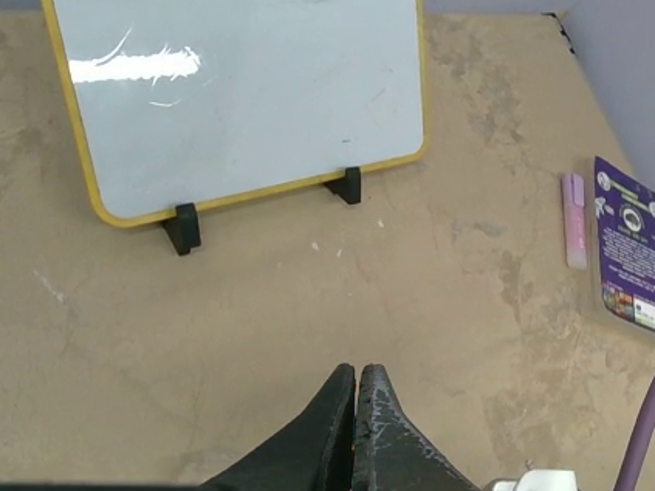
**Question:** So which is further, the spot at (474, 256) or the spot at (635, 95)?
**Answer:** The spot at (635, 95)

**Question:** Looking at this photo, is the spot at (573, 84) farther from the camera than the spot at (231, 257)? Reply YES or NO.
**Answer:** YES

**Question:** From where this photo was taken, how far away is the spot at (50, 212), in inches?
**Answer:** 17 inches

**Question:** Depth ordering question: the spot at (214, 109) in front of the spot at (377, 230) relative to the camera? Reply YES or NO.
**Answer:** YES

